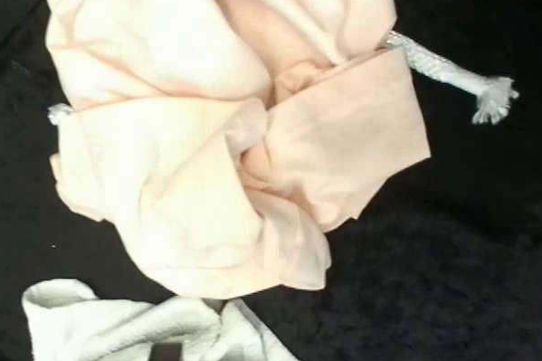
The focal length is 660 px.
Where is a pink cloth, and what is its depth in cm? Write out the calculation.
Pixel: (241, 131)
Edge pixels: (59, 127), (416, 102)
Size in the image = √((416 - 59)² + (127 - 102)²) = 358 px
Physical size ≈ 21.6 cm
Distance = focal length · physical size / size in the image = 660 · 21.6 / 358 = 39.8 cm
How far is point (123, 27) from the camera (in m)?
0.338
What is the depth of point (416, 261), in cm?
45.9
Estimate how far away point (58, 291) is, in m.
0.490
